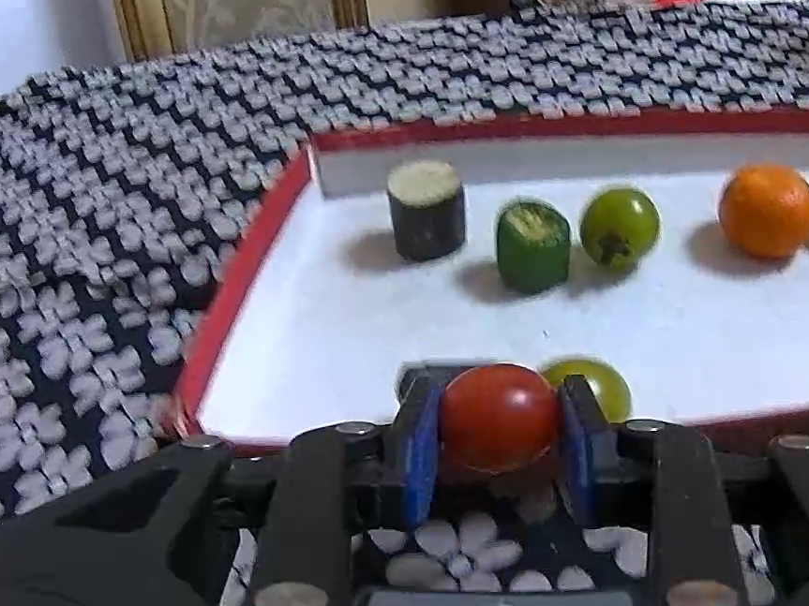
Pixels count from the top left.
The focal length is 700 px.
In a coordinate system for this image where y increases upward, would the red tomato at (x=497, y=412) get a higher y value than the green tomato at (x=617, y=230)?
no
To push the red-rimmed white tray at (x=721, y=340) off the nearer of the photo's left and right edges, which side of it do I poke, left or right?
left
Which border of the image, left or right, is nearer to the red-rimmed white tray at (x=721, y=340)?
right
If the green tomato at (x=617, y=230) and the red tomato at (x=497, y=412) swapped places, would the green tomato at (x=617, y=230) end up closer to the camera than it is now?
yes
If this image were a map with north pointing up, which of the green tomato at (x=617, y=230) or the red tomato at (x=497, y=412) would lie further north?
the green tomato
